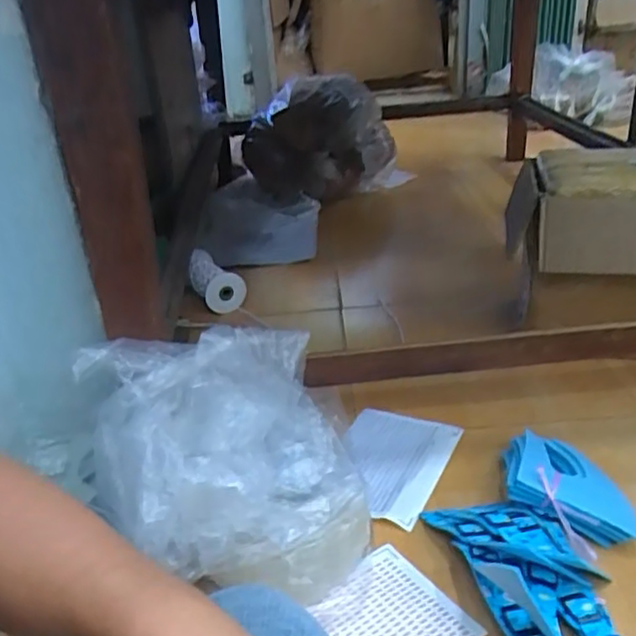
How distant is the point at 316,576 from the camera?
0.645m

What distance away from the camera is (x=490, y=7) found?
7.530 ft

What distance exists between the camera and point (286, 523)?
662 millimetres

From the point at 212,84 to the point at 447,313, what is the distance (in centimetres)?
111.5

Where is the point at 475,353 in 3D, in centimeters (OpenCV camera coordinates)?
(17.8, 4.1, 73.4)

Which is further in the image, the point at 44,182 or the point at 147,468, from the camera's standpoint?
the point at 44,182

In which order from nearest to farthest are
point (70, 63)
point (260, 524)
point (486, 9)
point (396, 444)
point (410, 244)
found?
point (70, 63) < point (260, 524) < point (396, 444) < point (410, 244) < point (486, 9)

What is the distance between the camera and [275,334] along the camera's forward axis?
66.1 cm

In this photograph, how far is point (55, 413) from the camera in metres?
0.641

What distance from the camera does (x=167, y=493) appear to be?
594 mm

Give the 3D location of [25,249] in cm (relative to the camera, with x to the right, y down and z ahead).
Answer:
(-31.1, -7.3, 69.0)

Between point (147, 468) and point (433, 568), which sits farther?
point (433, 568)

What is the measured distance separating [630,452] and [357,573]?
408mm

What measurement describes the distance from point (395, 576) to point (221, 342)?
1.013ft

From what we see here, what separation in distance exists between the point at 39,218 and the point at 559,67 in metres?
2.053

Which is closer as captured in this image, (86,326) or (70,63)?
(70,63)

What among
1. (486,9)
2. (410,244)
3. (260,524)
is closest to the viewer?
(260,524)

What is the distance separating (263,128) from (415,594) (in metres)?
1.544

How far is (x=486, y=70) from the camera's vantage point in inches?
107.25

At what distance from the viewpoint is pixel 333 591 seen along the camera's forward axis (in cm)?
65.9

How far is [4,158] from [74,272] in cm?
13.0

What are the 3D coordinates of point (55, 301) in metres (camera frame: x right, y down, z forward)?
(-0.286, -0.018, 0.702)

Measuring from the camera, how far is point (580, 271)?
93.4cm
